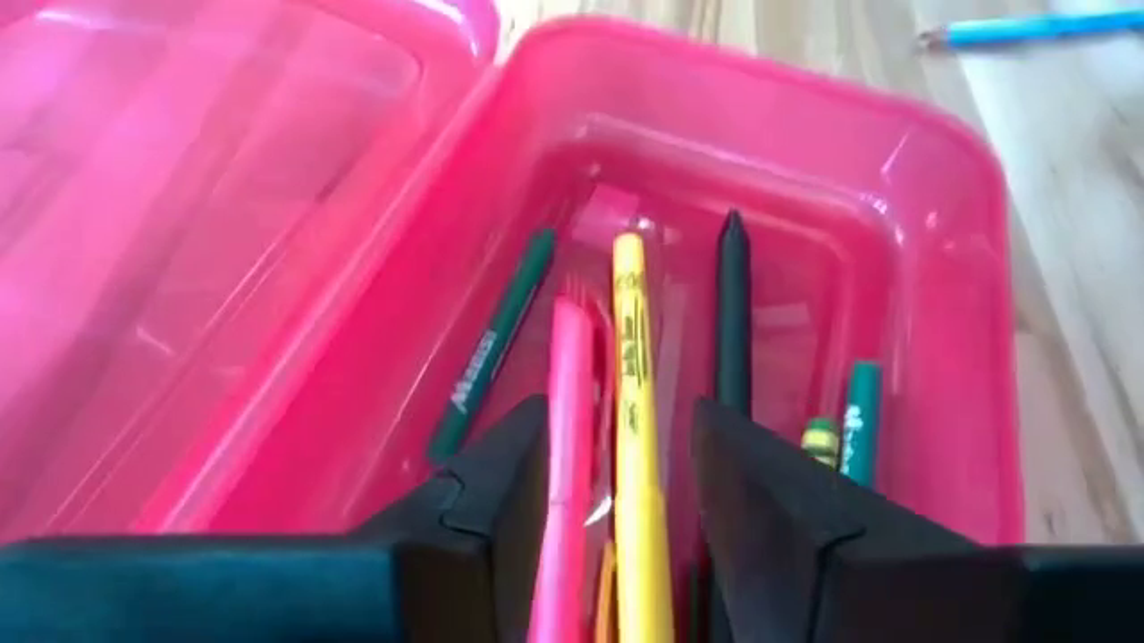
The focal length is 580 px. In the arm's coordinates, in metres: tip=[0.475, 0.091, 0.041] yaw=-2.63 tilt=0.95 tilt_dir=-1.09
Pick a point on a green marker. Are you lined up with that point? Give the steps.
Green marker: at (483, 358)
Spot straight below the gripper: (615, 477)
Offset right in the image ≈ -0.033 m
Offset up in the image ≈ 0.030 m
Image right, in the arm's axes = (cos(yaw), sin(yaw)) = (cos(-2.63), sin(-2.63)) = (-0.872, -0.490)
Image up, in the arm's axes = (-sin(yaw), cos(yaw)) = (0.490, -0.872)
Move = offset right × image right + offset up × image up = -0.033 × (-0.872, -0.490) + 0.030 × (0.490, -0.872) = (0.043, -0.010) m
Goal = tip + move = (0.475, 0.091) + (0.043, -0.010) = (0.518, 0.081) m
Distance to move = √(0.043² + (-0.010)²) = 0.044 m
Lined up (within 0.02 m)? 0.044 ≥ 0.02, so no
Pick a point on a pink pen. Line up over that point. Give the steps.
Pink pen: at (569, 384)
Spot straight below the gripper: (615, 477)
Offset right in the image ≈ -0.011 m
Offset up in the image ≈ 0.022 m
Image right, in the arm's axes = (cos(yaw), sin(yaw)) = (cos(-2.63), sin(-2.63)) = (-0.872, -0.490)
Image up, in the arm's axes = (-sin(yaw), cos(yaw)) = (0.490, -0.872)
Move = offset right × image right + offset up × image up = -0.011 × (-0.872, -0.490) + 0.022 × (0.490, -0.872) = (0.020, -0.014) m
Goal = tip + move = (0.475, 0.091) + (0.020, -0.014) = (0.495, 0.077) m
Distance to move = √(0.020² + (-0.014)²) = 0.024 m
Lined up before the move (within 0.02 m)? 0.024 ≥ 0.02, so no
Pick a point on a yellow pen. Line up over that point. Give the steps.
Yellow pen: at (628, 340)
Spot straight below the gripper: (615, 477)
Offset right in the image ≈ 0.003 m
Offset up in the image ≈ 0.035 m
Image right, in the arm's axes = (cos(yaw), sin(yaw)) = (cos(-2.63), sin(-2.63)) = (-0.872, -0.490)
Image up, in the arm's axes = (-sin(yaw), cos(yaw)) = (0.490, -0.872)
Move = offset right × image right + offset up × image up = 0.003 × (-0.872, -0.490) + 0.035 × (0.490, -0.872) = (0.015, -0.032) m
Goal = tip + move = (0.475, 0.091) + (0.015, -0.032) = (0.490, 0.059) m
Distance to move = √(0.015² + (-0.032)²) = 0.035 m
Lined up before the move (within 0.02 m)? 0.035 ≥ 0.02, so no
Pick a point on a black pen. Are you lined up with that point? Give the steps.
Black pen: at (730, 313)
Spot straight below the gripper: (615, 477)
Offset right in the image ≈ 0.032 m
Offset up in the image ≈ 0.044 m
Image right, in the arm's axes = (cos(yaw), sin(yaw)) = (cos(-2.63), sin(-2.63)) = (-0.872, -0.490)
Image up, in the arm's axes = (-sin(yaw), cos(yaw)) = (0.490, -0.872)
Move = offset right × image right + offset up × image up = 0.032 × (-0.872, -0.490) + 0.044 × (0.490, -0.872) = (-0.006, -0.054) m
Goal = tip + move = (0.475, 0.091) + (-0.006, -0.054) = (0.469, 0.037) m
Distance to move = √((-0.006)² + (-0.054)²) = 0.054 m
Lined up (within 0.02 m)? 0.054 ≥ 0.02, so no
